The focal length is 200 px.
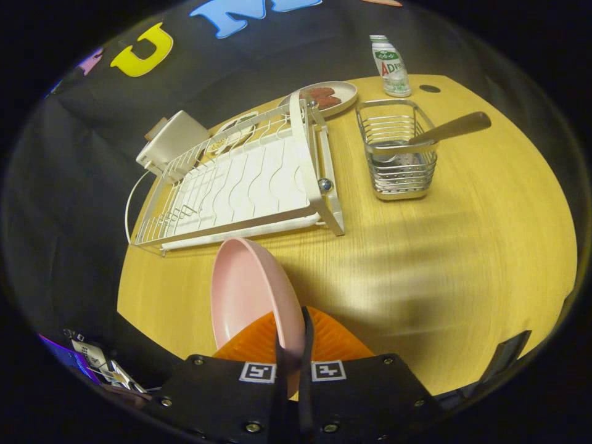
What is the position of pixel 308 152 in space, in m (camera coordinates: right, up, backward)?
(0.010, 0.068, -0.162)

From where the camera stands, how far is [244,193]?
0.340 meters

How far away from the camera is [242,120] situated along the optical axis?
521 millimetres

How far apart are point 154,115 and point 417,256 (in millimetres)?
976

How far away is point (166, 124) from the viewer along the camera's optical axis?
434 millimetres

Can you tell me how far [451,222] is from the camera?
6.95 inches

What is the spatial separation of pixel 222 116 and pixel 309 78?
360 millimetres

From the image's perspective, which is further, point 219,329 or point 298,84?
point 298,84

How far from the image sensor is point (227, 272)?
0.756 feet

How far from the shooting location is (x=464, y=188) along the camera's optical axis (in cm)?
18.7

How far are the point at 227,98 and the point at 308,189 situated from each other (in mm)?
670

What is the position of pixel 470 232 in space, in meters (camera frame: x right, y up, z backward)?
(0.191, -0.010, -0.160)

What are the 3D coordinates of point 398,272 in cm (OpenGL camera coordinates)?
(10.3, -5.8, -17.9)

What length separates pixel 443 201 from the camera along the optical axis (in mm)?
192

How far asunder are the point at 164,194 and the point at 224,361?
638mm

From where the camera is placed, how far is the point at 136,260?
461 mm

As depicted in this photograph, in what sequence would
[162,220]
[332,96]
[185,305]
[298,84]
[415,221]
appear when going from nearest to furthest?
[415,221] < [185,305] < [332,96] < [162,220] < [298,84]

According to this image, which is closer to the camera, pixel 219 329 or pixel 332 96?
pixel 219 329

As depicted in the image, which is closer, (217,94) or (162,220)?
(162,220)

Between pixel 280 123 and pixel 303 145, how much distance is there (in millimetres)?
331

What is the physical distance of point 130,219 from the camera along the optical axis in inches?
30.46

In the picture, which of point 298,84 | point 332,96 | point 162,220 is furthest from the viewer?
point 298,84

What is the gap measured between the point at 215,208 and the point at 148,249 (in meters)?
0.282
